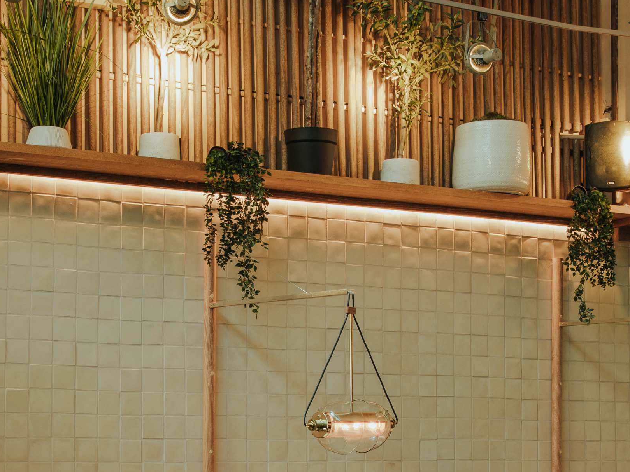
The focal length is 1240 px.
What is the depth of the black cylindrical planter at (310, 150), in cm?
690.2
